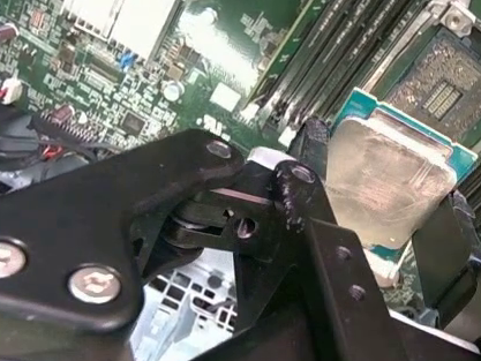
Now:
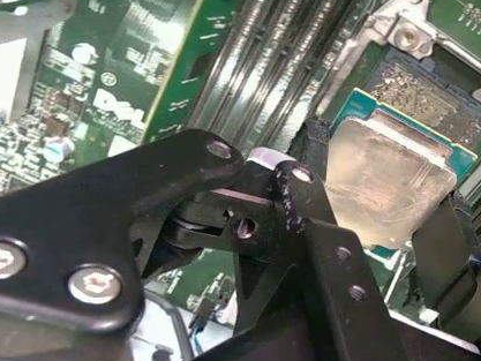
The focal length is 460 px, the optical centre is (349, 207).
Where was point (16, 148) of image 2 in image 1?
[137, 88]
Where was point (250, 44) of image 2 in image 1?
[338, 17]
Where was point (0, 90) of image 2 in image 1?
[144, 39]
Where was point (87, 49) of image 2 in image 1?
[212, 13]
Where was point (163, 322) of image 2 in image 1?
hidden
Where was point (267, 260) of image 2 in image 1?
on the gripper
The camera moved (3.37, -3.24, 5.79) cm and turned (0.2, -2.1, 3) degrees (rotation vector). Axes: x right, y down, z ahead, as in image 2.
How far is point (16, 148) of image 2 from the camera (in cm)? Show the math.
Match in image 1: (137, 88)
Lens distortion: too large to triangulate
Depth by eye ≈ 19.4 cm
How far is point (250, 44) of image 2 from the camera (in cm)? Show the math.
Match in image 1: (338, 17)
Lens distortion: small
Without the rotation = (338, 17) rotated by (-0.2, 2.1, -3) degrees = (345, 19)
Disparity in x = 345 - 250 = 95 px
Pixels from centre = 345 - 349 = -4 px
Depth = (focal length × move right - pixels from centre × move ahead) / disparity = (460 × 3.37 - (-4) × 5.79) / 95 = (1550.2 - (-23.16)) / 95 = 1573.36 / 95 = 16.6 cm
